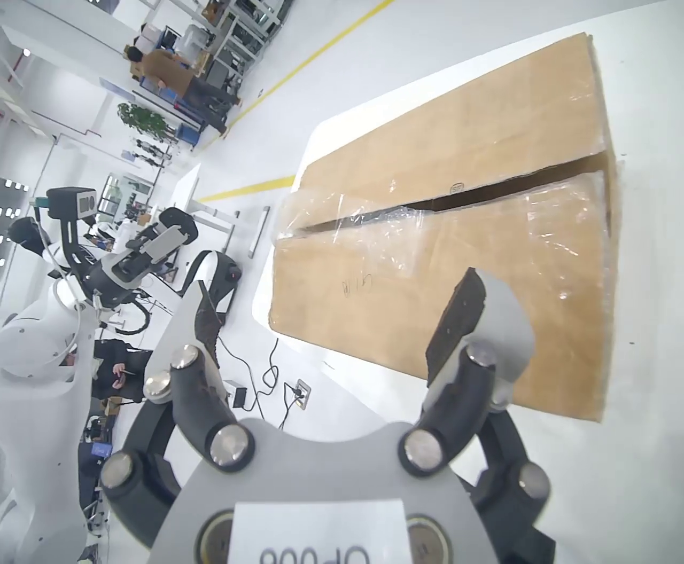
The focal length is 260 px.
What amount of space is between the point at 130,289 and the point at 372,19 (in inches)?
105.44

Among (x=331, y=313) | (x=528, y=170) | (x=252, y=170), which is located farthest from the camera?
(x=252, y=170)

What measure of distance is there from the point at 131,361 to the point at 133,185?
15.641 ft

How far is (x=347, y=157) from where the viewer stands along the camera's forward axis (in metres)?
0.302

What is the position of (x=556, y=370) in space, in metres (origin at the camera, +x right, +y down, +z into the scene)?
(0.112, 0.050, 0.121)

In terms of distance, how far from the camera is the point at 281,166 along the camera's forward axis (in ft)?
7.513

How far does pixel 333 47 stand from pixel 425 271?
2947 mm

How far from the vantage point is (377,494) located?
48 millimetres

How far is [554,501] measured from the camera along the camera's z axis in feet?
0.656

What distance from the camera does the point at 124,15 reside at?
3914 millimetres

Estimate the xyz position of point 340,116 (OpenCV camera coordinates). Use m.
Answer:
(0.015, -0.410, 0.665)

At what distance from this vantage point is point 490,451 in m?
0.070

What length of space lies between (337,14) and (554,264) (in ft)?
11.492

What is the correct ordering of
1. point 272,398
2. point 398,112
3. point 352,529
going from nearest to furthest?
point 352,529 → point 398,112 → point 272,398

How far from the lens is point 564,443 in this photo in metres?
0.210

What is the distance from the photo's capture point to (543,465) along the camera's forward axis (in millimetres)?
214

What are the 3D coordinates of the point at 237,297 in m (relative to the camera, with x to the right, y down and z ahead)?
(-0.810, 0.219, 2.117)

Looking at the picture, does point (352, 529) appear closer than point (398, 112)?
Yes

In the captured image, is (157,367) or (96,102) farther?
(96,102)

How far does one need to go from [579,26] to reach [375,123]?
35.5cm

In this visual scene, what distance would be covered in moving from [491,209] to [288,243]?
231mm

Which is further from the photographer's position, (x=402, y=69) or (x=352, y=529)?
(x=402, y=69)

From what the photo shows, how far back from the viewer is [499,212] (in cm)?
15.3
